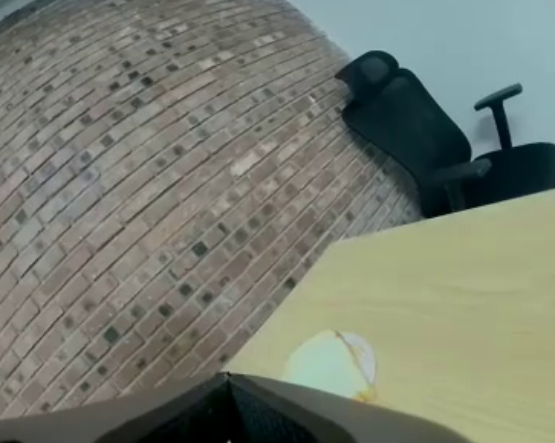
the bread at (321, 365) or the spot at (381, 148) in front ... The bread at (321, 365)
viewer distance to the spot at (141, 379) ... 518 mm
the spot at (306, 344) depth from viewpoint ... 358 mm
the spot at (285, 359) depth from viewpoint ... 369 mm
